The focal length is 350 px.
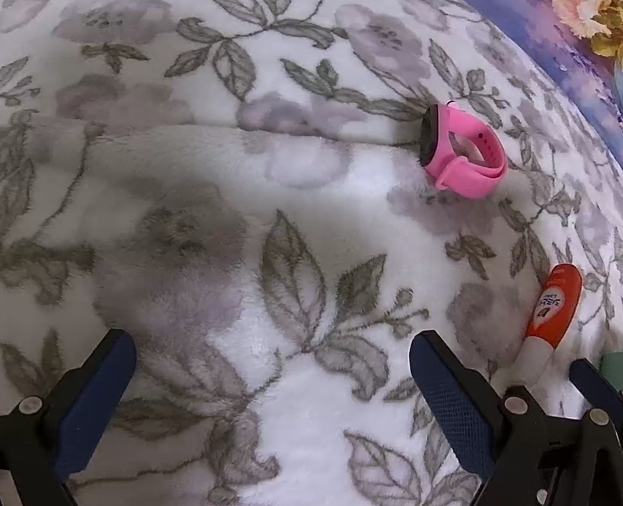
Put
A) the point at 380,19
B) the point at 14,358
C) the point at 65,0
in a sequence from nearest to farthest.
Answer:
1. the point at 14,358
2. the point at 65,0
3. the point at 380,19

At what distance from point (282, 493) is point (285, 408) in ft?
0.120

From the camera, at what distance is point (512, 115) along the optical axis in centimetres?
21.1

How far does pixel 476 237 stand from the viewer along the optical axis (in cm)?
16.6

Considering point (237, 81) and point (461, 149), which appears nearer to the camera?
point (237, 81)

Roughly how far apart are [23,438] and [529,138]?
0.303 meters

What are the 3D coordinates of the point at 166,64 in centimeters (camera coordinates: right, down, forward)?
(-6.7, -9.0, 13.6)

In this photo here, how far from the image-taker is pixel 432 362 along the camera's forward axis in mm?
101

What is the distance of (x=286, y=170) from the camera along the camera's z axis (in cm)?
13.4

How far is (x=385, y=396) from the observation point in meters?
0.131

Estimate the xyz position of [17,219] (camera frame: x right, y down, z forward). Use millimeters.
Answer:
(-116, -12, 99)

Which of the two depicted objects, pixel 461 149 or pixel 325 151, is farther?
pixel 461 149

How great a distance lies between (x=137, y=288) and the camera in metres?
0.111

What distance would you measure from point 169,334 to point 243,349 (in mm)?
27

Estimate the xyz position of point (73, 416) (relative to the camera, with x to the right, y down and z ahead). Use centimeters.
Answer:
(-5.5, 4.0, 6.0)

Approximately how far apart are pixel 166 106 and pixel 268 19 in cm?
8.6

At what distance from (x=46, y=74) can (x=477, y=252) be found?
0.781 ft

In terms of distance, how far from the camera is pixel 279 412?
11.7 centimetres

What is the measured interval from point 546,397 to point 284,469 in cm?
16.2

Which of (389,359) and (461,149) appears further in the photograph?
(461,149)

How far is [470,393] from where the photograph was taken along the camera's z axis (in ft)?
0.262

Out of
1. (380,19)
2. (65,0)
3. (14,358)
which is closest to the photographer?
(14,358)

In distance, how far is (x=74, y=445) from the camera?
0.189 feet
